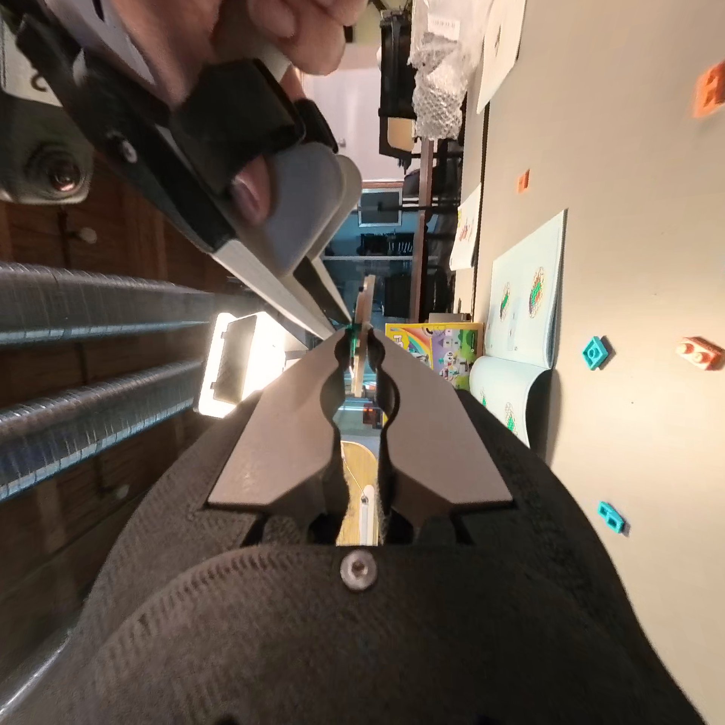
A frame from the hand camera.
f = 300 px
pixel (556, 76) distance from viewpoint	26.4 centimeters
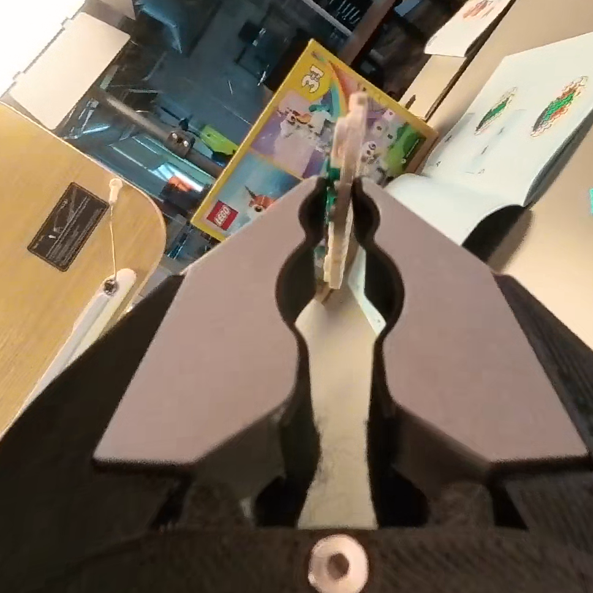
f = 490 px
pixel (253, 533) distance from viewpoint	5.8 centimeters
